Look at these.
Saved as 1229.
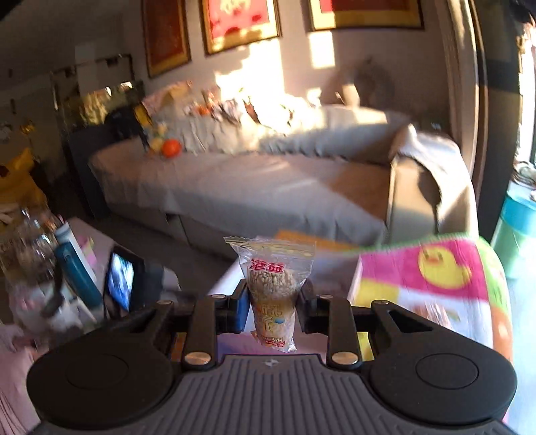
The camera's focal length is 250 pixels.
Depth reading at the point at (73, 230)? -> Looks like 1.01 m.
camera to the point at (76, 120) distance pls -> About 1.82 m from the camera.
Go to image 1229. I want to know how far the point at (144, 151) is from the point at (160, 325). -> They're about 2.33 m apart.
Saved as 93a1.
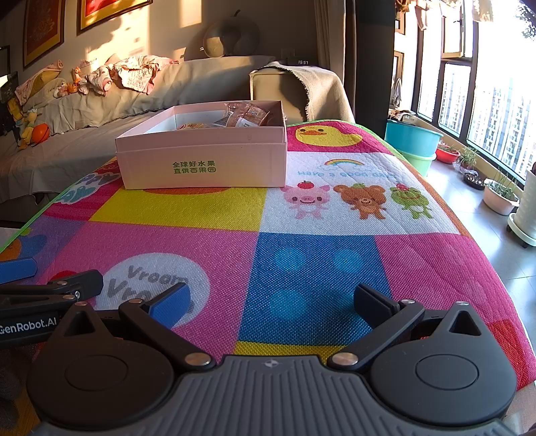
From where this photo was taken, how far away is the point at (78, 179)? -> The camera is 0.78 m from the point at (78, 179).
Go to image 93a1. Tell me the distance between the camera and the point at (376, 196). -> 0.24 m, roughly.
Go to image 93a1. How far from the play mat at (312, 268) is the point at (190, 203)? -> Roughly 0.14 m.
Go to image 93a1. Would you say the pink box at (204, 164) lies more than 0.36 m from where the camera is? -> No.
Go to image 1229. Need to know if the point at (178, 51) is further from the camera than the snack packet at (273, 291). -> Yes.
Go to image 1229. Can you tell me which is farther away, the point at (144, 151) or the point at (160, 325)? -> That's the point at (144, 151).
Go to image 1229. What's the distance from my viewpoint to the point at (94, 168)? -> The point at (94, 168) sits about 1.77 m away.
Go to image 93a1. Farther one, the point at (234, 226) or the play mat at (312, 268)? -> The point at (234, 226) sits farther back.
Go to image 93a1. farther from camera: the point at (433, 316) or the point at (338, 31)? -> The more distant is the point at (338, 31).
